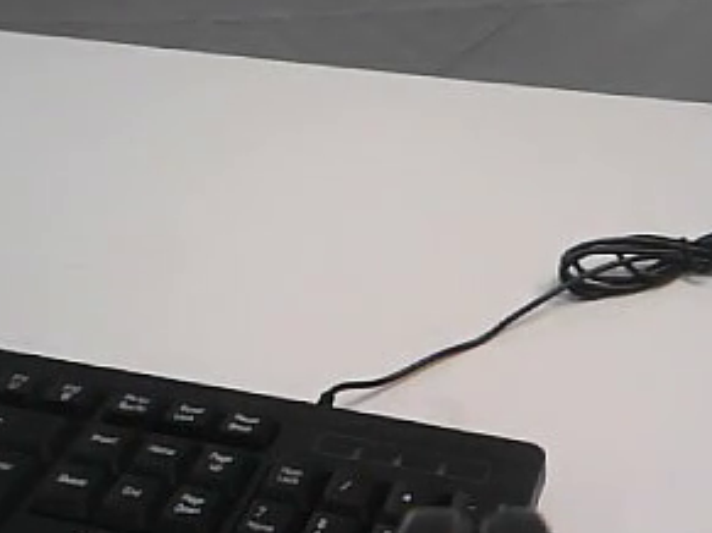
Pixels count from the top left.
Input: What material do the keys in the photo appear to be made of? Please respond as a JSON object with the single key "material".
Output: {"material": "plastic"}
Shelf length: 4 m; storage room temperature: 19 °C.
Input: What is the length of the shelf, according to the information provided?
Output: The stated length of the shelf is 4 m.
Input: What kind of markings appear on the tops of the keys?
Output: White printed lettering and symbols
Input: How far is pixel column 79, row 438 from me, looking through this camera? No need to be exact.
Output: 0.39 metres
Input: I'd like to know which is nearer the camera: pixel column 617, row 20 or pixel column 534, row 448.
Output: pixel column 534, row 448
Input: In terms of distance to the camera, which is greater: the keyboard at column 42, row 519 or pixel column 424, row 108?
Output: pixel column 424, row 108
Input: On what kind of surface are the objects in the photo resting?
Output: A plain white tabletop
